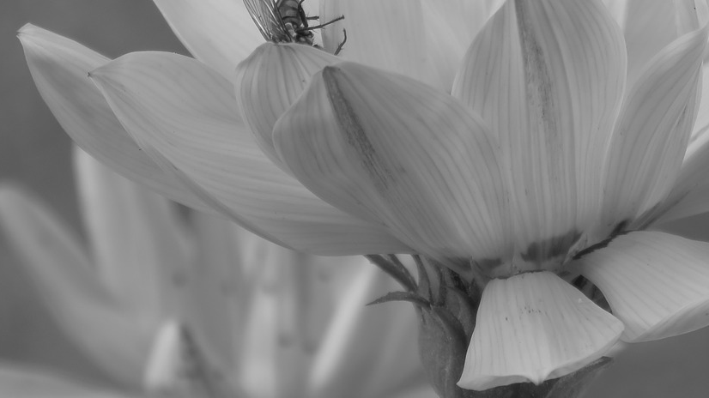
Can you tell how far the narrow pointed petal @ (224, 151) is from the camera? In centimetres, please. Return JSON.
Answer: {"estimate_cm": 13.6}
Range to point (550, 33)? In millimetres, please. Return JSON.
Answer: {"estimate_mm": 130}
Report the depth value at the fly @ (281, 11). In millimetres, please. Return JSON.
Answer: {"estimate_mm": 149}
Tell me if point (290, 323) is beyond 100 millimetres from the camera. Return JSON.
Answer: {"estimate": true}
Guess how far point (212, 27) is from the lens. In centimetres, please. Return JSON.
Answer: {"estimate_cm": 15.0}
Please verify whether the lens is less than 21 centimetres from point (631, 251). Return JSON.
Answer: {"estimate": true}
